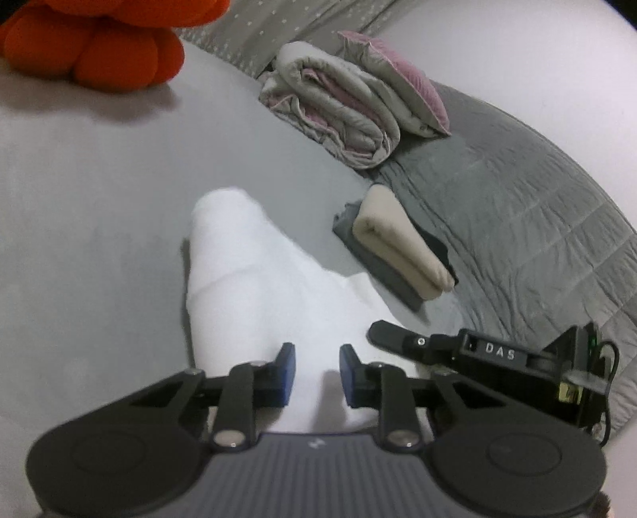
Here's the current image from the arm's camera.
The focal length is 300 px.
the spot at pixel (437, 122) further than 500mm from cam yes
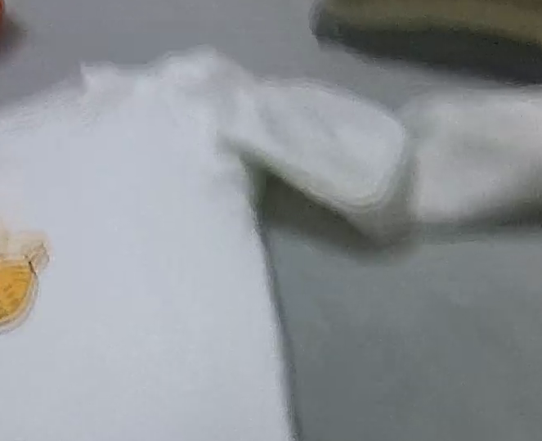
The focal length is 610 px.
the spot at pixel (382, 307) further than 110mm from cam yes
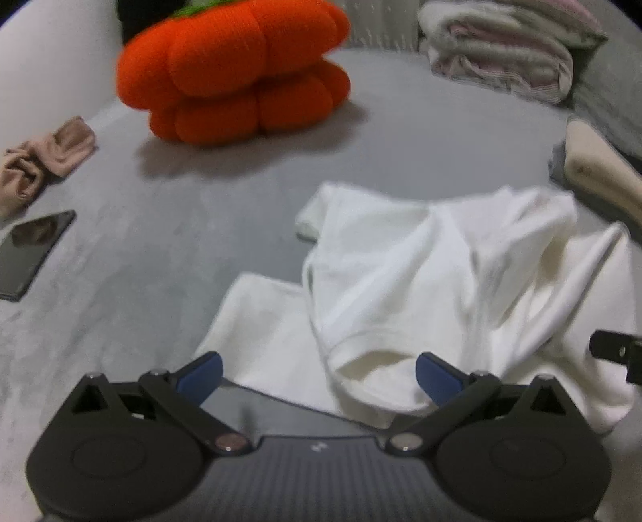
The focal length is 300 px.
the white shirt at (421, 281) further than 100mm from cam yes
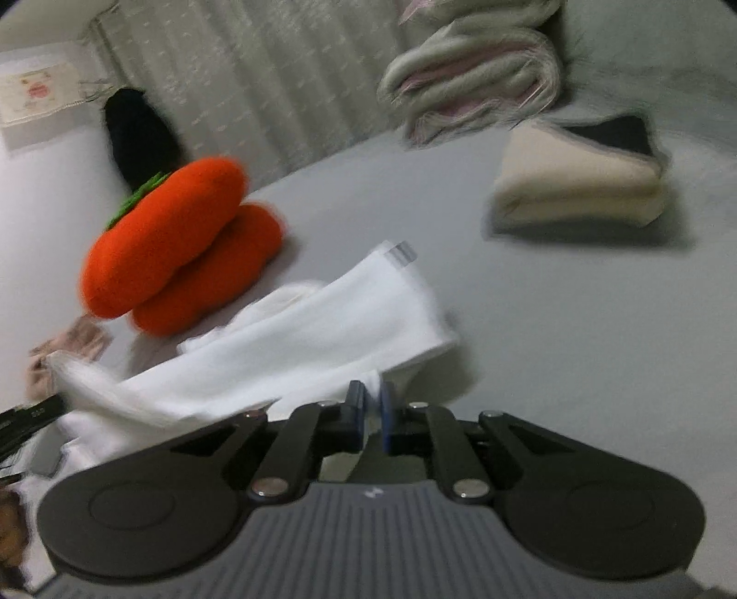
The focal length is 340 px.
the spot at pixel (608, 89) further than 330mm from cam yes
